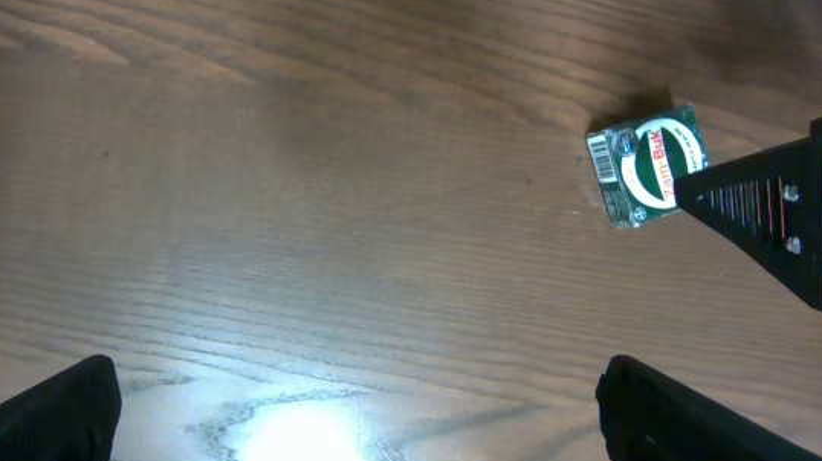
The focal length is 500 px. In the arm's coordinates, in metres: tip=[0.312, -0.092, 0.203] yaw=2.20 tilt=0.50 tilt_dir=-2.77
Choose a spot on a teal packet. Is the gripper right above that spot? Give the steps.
Teal packet: pixel (647, 150)
Going straight down, the gripper lands at: (308, 274)
Gap right in the image ≈ 0.208 m
Gap up in the image ≈ 0.080 m
Image right, in the arm's axes = (cos(yaw), sin(yaw)) = (cos(2.20), sin(2.20)) = (-0.589, 0.808)
Image up, in the arm's axes = (-sin(yaw), cos(yaw)) = (-0.808, -0.589)
Move = gap right * image right + gap up * image up = 0.208 * (-0.589, 0.808) + 0.080 * (-0.808, -0.589) = (-0.187, 0.121) m
Target = tip + move = (0.312, -0.092) + (-0.187, 0.121) = (0.125, 0.029) m
Distance to move = sqrt((-0.187)^2 + 0.121^2) = 0.223 m
Lined up (within 0.02 m)? 0.223 >= 0.02, so no
